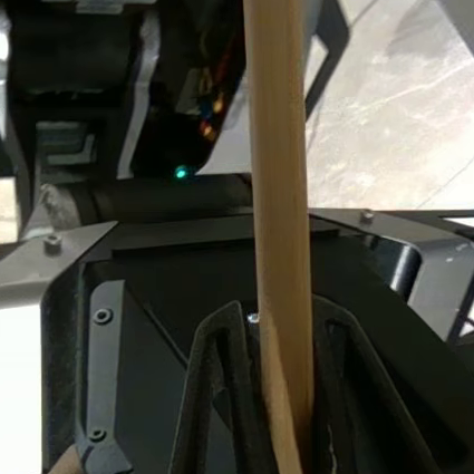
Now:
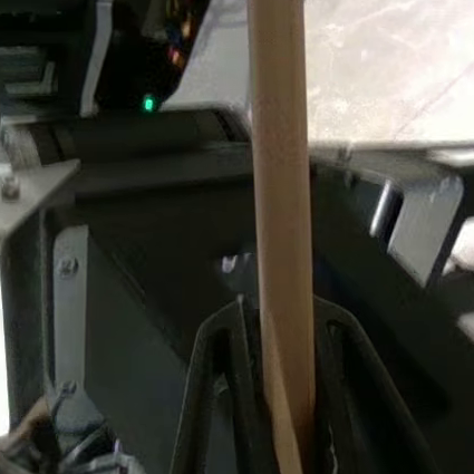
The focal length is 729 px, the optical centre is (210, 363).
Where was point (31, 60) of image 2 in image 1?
[73, 134]
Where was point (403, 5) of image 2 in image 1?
[424, 86]
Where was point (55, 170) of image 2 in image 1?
[94, 229]
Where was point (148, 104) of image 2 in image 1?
[181, 174]
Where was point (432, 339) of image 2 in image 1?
[448, 389]
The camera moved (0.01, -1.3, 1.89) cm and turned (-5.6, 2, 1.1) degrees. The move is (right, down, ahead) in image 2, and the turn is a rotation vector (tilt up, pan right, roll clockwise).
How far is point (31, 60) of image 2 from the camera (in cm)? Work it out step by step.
Same point in image 1: (73, 134)
Lens distortion: small
Without the rotation = (73, 134) rotated by (5.6, -2, -1.1) degrees = (36, 54)
Shift in y = 54 - 60 = -6 px, too small to triangulate
Depth by eye ≈ 68.8 cm
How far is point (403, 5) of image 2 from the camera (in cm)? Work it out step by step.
Same point in image 1: (424, 86)
Lens distortion: small
Without the rotation = (424, 86) rotated by (5.6, -2, -1.1) degrees = (399, 0)
Shift in y = 0 - 5 = -5 px, too small to triangulate
Depth by eye ≈ 107.6 cm
